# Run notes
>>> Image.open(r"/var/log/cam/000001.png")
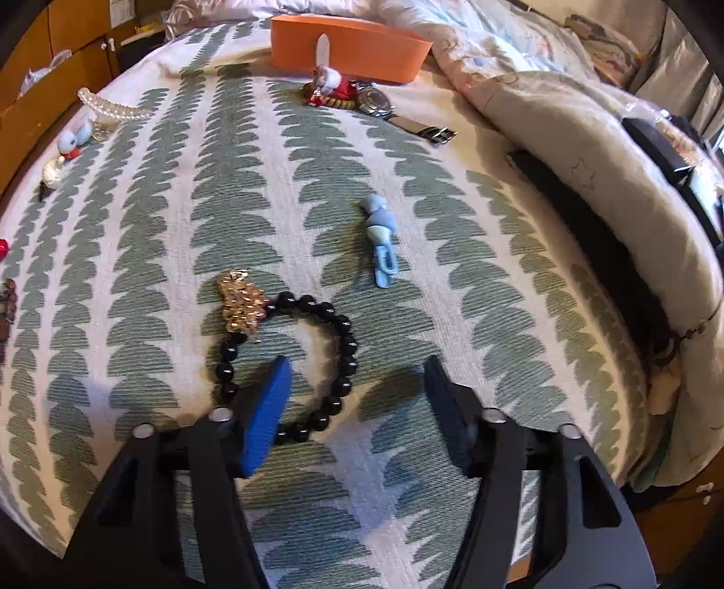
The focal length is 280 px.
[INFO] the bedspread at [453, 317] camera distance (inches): 5.4
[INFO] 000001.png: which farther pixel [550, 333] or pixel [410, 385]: pixel [550, 333]
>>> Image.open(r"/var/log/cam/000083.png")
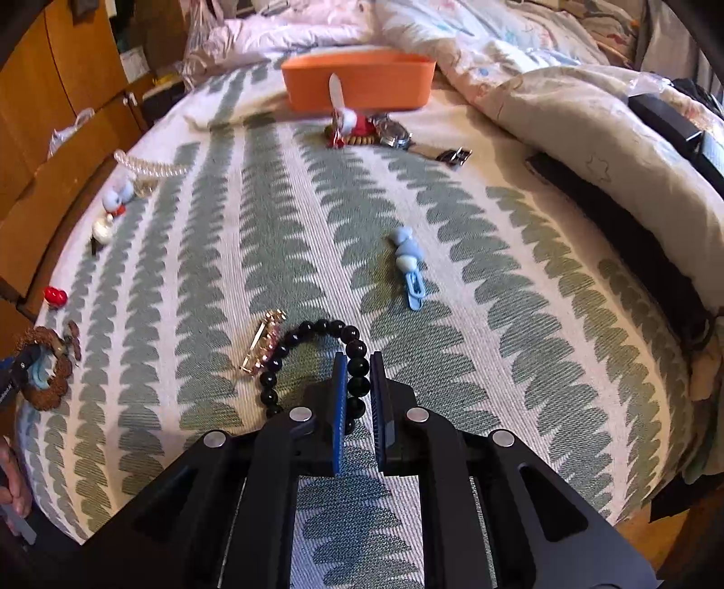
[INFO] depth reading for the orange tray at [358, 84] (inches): 10.5
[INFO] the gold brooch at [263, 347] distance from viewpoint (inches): 5.8
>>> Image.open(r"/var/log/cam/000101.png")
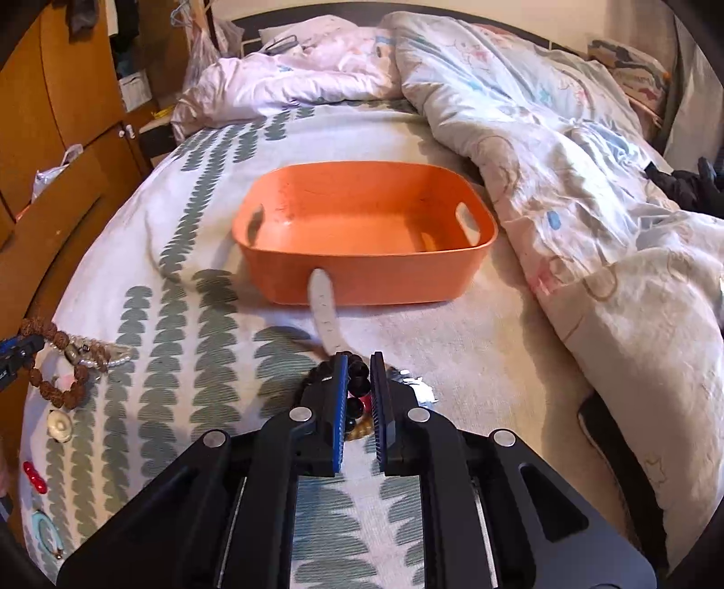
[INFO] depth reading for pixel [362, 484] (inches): 5.4
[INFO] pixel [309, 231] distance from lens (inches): 11.6
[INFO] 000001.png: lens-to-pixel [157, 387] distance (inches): 4.0
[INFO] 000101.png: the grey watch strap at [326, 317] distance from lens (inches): 7.6
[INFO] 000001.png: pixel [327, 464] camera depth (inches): 4.0
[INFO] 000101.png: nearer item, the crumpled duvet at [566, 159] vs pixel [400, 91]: crumpled duvet at [566, 159]
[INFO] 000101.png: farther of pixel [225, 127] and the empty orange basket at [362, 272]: pixel [225, 127]
